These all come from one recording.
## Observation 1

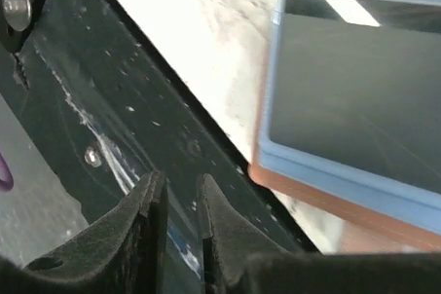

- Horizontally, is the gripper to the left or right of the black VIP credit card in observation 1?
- Left.
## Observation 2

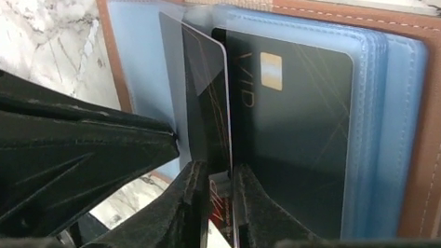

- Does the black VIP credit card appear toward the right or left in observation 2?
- Right.
